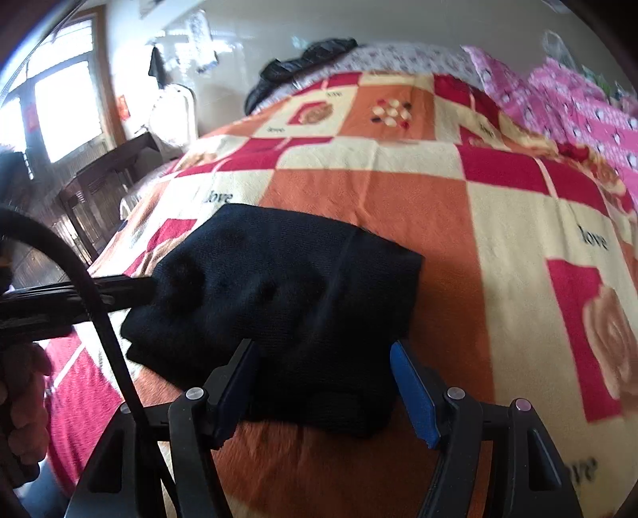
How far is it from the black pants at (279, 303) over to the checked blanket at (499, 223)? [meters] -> 0.228 m.
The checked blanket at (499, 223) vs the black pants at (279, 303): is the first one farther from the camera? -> Yes.
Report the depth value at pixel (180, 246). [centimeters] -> 17.4 cm.
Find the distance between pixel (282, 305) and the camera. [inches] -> 5.3 in.
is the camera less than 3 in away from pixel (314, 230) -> No.
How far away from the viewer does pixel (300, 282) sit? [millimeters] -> 142 mm.
